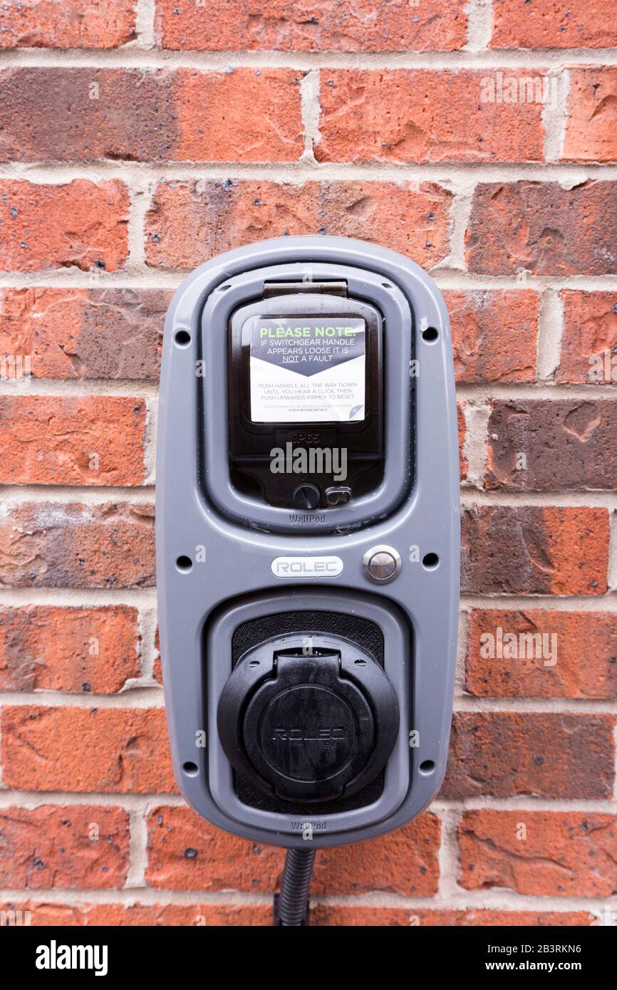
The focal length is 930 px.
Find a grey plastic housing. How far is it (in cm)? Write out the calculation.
Position in the image: (266, 538)
Edge pixels: (305, 241), (305, 845)
Size in pixels = 845 − 241 = 604 px
Real size ≈ 38.9 cm
Distance = focal length × real size ÷ size in pixels = 930 × 38.9 ÷ 604 = 59.9 cm
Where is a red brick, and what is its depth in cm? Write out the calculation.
Position in the image: (294, 212)
Edge pixels: (146, 221), (449, 209)
Size in pixels = √((449 − 146)² + (221 − 209)²) = 303 px
Real size ≈ 23.0 cm
Distance = focal length × real size ÷ size in pixels = 930 × 23.0 ÷ 303 = 70.6 cm
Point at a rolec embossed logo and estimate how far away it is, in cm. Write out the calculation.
Position in the image: (306, 566)
Edge pixels: (271, 568), (342, 566)
Size in pixels = √((342 − 271)² + (568 − 566)²) = 71 px
Real size ≈ 4.5 cm
Distance = focal length × real size ÷ size in pixels = 930 × 4.5 ÷ 71 = 58.9 cm
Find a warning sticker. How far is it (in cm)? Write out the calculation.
Position in the image: (306, 368)
Edge pixels: (251, 370), (363, 367)
Size in pixels = √((363 − 251)² + (370 − 367)²) = 112 px
Real size ≈ 7.0 cm
Distance = focal length × real size ÷ size in pixels = 930 × 7.0 ÷ 112 = 58.1 cm
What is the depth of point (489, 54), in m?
0.69
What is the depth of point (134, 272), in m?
0.71
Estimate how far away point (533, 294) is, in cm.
70.8
